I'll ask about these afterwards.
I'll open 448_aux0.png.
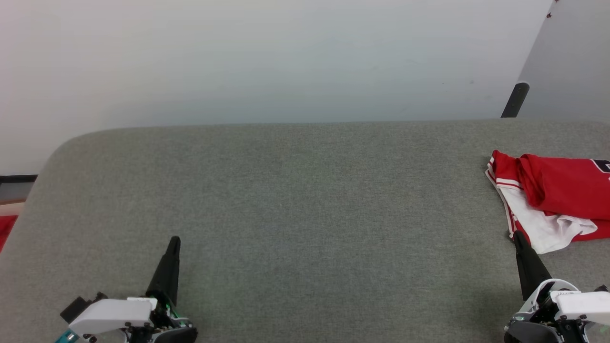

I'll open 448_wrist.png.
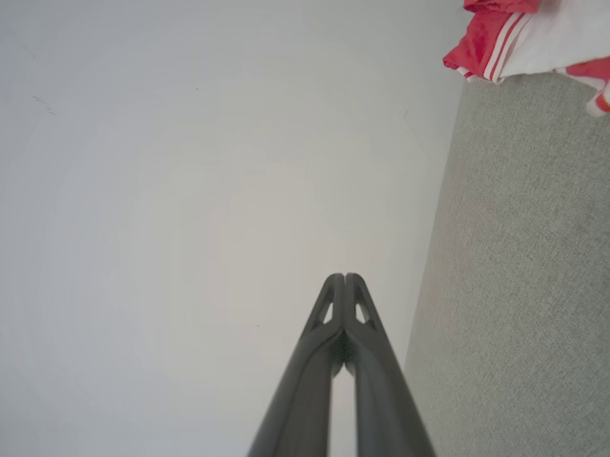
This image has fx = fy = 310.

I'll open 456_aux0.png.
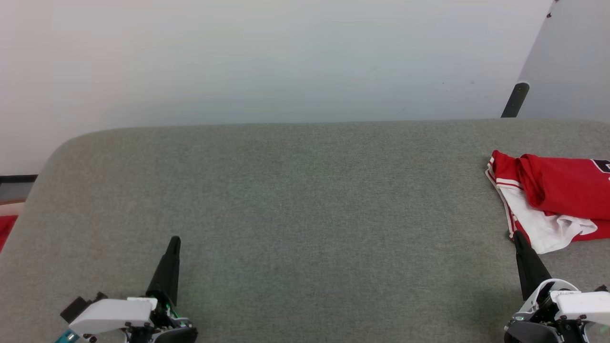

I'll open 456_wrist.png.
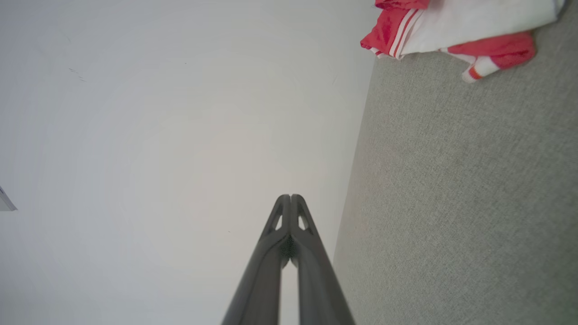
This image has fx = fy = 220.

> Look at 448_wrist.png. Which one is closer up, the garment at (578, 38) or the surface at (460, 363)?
garment at (578, 38)
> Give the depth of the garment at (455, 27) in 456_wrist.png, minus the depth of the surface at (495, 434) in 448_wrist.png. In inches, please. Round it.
-3
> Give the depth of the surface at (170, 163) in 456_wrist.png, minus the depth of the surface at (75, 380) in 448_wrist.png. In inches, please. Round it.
-8
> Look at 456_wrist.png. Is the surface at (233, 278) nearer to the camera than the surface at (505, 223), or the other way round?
surface at (505, 223)
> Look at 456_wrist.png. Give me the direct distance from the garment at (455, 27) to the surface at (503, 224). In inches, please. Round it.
5
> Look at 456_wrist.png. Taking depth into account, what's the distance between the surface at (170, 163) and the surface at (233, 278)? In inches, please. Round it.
18
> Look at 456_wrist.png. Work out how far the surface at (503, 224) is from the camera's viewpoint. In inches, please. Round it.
5
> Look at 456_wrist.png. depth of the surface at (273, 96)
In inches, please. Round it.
22
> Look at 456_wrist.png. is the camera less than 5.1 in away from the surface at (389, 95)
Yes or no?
No
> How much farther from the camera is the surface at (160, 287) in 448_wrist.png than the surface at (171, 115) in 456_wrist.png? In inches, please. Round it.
5
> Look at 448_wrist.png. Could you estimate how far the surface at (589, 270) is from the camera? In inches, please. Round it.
5
